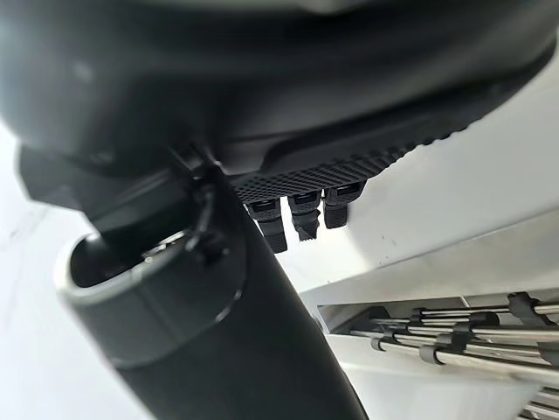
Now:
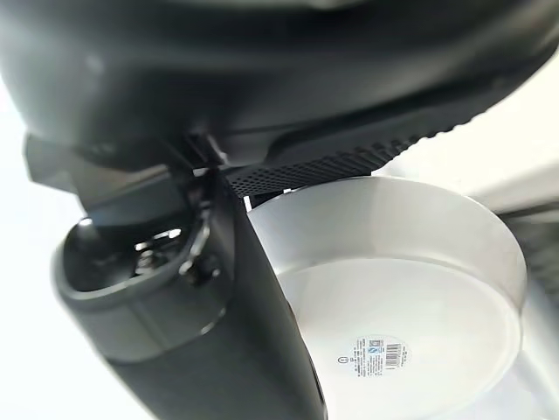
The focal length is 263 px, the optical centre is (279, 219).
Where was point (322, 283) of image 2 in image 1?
hidden
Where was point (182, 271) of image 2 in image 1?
moved
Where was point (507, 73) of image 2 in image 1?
on the gripper
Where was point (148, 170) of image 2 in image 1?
moved
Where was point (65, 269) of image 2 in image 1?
on the gripper
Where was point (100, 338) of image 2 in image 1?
on the gripper
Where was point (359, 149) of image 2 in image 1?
on the gripper
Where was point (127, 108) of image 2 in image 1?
on the gripper
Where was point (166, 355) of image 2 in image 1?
on the gripper
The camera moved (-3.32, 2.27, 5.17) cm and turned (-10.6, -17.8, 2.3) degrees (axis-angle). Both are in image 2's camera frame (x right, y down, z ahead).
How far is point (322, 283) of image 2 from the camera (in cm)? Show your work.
Match in image 1: hidden, so can't triangulate
Estimated depth ≈ 10.8 cm
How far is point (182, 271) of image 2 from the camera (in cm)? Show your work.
Match in image 1: it moved, so can't triangulate
Estimated depth ≈ 5.2 cm
